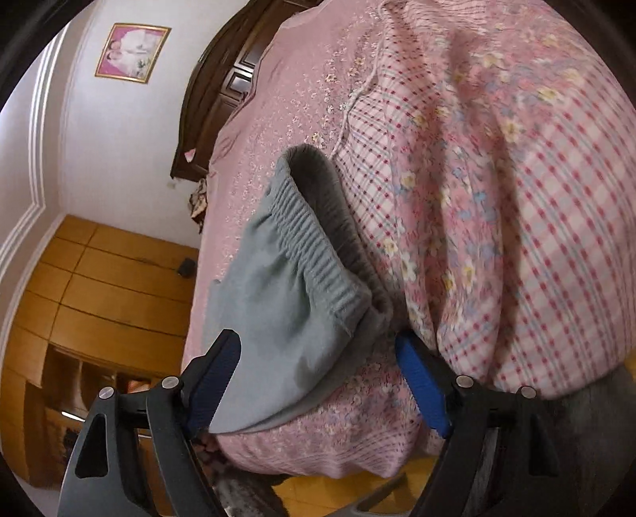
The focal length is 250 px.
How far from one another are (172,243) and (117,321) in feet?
4.467

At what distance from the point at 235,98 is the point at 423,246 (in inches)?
93.50

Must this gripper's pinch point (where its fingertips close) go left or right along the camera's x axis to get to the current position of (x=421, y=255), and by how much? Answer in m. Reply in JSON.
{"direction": "right", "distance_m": 0.047}

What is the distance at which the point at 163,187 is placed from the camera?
2299 mm

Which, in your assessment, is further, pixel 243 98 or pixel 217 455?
pixel 243 98

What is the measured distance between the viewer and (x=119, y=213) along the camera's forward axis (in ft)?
7.550

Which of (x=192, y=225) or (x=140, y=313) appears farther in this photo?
(x=192, y=225)

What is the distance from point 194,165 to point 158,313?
161.9 cm

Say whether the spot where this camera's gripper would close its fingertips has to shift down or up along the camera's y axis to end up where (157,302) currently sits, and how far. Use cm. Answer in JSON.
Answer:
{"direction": "down", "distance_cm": 37.1}

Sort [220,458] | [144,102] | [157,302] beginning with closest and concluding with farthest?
[220,458], [144,102], [157,302]

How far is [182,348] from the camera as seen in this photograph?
6.906ft

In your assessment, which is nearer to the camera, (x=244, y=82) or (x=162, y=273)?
(x=244, y=82)

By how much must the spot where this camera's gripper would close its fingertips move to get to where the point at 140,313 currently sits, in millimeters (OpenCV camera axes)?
(-1861, 476, 1874)

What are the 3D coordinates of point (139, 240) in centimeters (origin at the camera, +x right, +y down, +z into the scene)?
(-234.0, -31.9, 252.5)

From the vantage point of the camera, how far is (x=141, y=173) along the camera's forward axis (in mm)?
2067

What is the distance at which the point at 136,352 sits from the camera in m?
1.750

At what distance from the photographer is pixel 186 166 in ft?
7.099

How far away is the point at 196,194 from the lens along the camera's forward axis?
2162 mm

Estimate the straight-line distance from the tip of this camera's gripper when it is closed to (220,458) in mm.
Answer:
550

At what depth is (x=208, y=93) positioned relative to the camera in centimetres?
167.7

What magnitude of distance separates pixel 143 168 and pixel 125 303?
148.9cm

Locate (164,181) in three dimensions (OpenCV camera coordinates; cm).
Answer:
(-176.3, -95.2, 224.8)

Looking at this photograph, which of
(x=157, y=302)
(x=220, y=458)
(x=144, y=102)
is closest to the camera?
(x=220, y=458)

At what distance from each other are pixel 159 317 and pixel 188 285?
59.0 centimetres

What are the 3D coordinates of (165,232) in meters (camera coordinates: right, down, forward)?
(-2.038, -0.431, 2.741)

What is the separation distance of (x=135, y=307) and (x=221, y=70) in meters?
2.498

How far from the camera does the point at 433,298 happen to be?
10.9 centimetres
